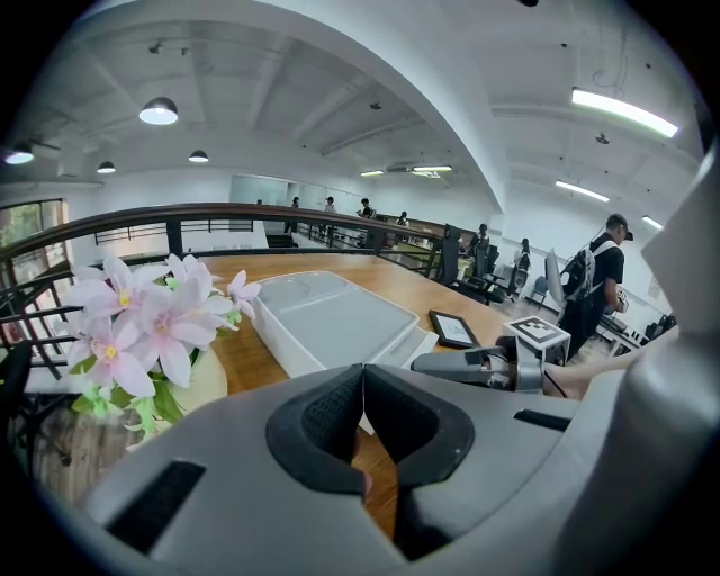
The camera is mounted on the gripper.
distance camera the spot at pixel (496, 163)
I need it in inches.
Somewhere near 94.6 inches.
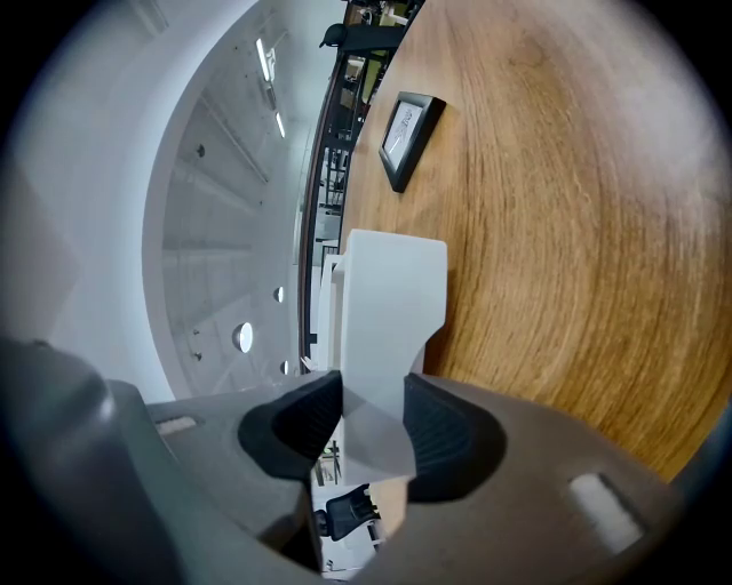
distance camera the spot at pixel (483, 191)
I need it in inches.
Somewhere near 3.4 inches.
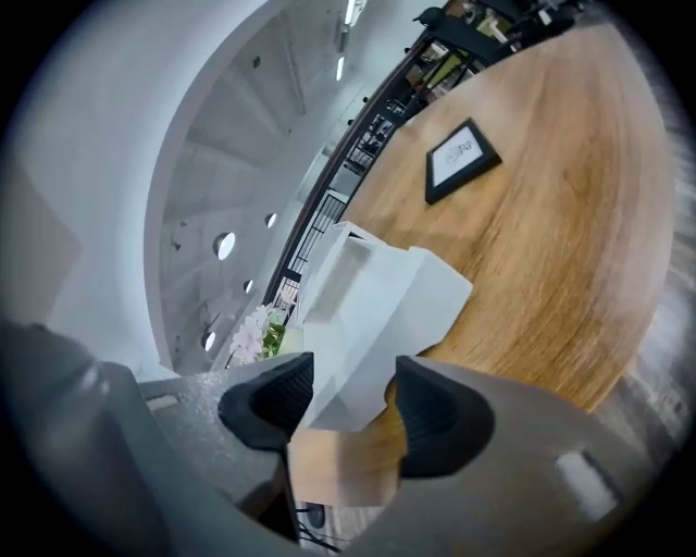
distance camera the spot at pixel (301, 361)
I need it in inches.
Somewhere near 3.0 inches.
